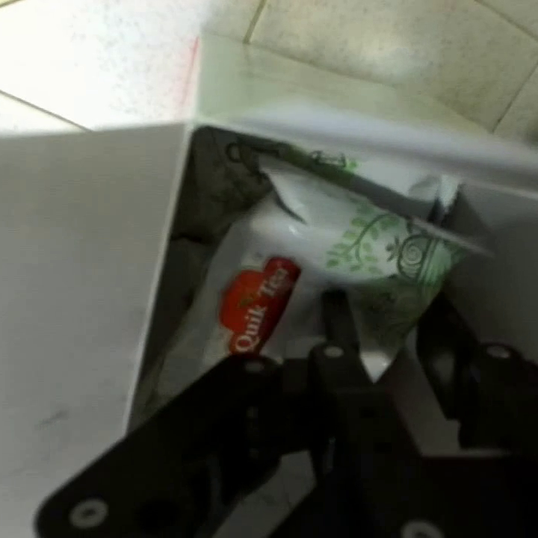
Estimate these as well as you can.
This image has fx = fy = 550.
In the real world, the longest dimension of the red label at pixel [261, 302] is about 2.9 cm.
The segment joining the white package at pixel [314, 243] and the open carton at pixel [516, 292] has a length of 6.0 cm.
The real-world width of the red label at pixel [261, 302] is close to 1.8 cm.
